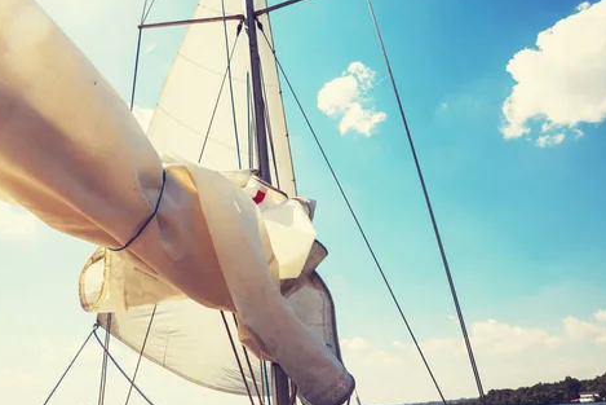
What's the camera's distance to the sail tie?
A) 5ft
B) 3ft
A
